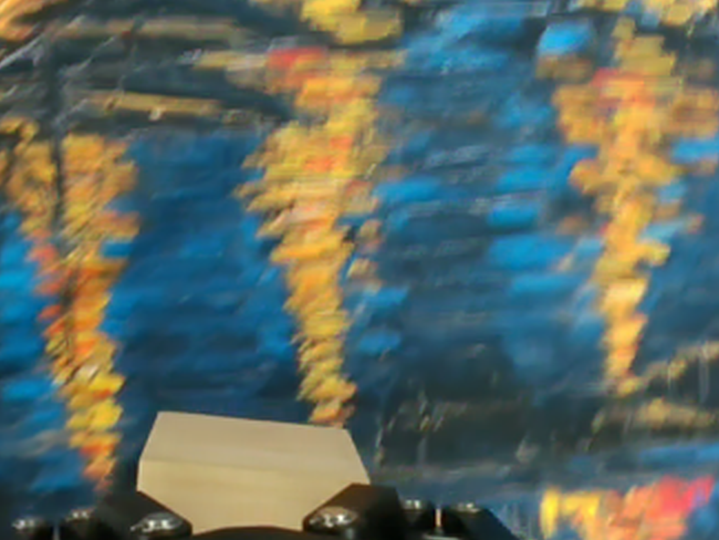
Tell me the distance from the viewpoint to the spot at pixel (76, 417). Answer in m. Tell me briefly.

The depth of the spot at pixel (76, 417) is 0.469 m.

What is the depth value of the spot at pixel (222, 105), in m? Tell me briefly.

From the lens, the spot at pixel (222, 105) is about 0.445 m away.

Let me know the depth of the spot at pixel (253, 248). Answer in m. Tell me briefly.

The depth of the spot at pixel (253, 248) is 0.461 m.

What is the depth value of the spot at pixel (507, 16), in m? Tell me briefly.

The spot at pixel (507, 16) sits 0.453 m from the camera.

